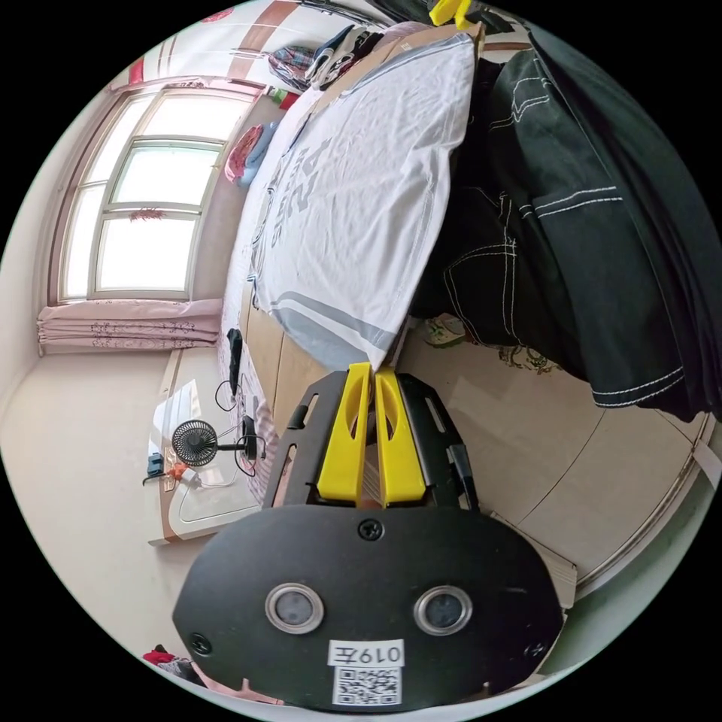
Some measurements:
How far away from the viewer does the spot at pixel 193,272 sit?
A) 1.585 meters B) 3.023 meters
A)
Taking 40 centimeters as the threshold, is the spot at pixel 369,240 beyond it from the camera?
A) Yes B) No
B)
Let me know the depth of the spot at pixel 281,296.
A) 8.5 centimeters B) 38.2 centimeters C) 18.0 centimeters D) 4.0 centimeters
B)
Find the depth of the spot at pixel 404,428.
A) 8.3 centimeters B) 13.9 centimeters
A)
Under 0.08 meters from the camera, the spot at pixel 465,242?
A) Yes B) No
B)
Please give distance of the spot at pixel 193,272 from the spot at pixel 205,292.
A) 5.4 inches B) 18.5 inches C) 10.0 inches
C)
